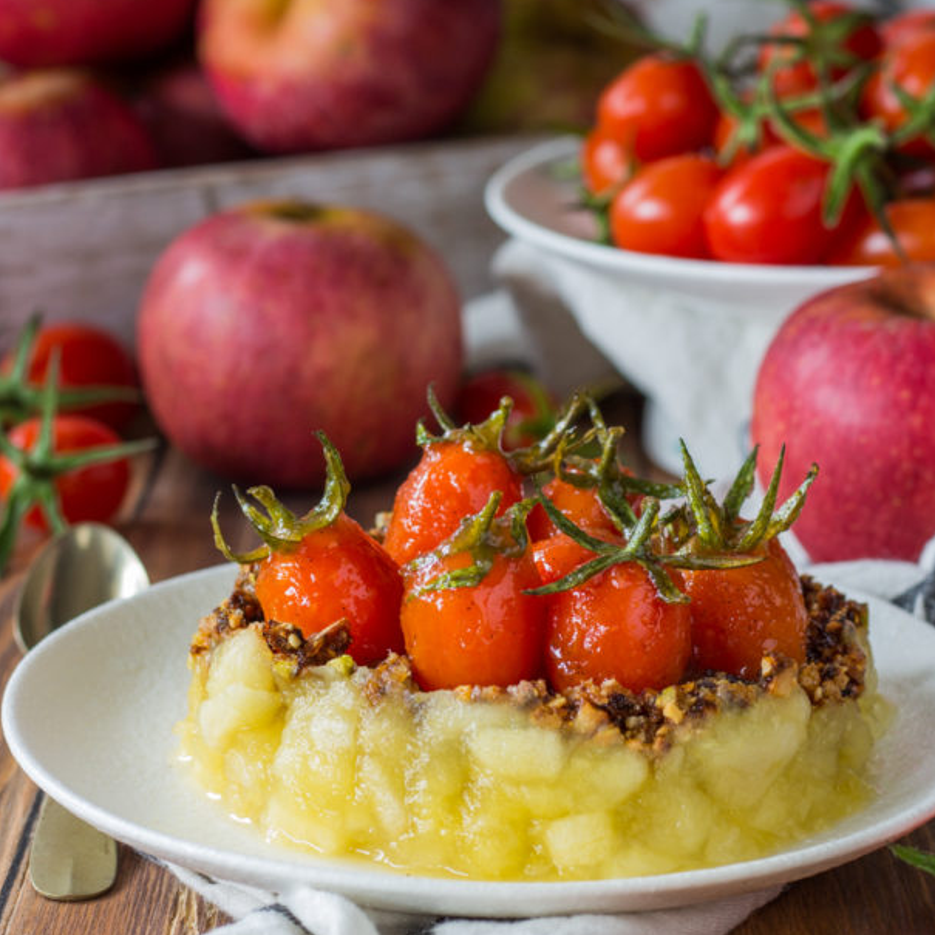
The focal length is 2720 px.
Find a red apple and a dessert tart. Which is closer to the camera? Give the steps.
Red apple: pixel (295, 342), depth ≈ 70.7 cm
Dessert tart: pixel (541, 693), depth ≈ 46.2 cm
Comparison: 46.2 < 70.7
Closer: dessert tart
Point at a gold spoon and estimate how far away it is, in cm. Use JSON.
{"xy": [37, 615], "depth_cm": 60.5}
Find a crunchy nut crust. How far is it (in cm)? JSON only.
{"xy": [594, 697], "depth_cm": 46.2}
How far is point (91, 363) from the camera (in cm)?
76.0
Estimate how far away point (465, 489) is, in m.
0.490
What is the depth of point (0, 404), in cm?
73.1
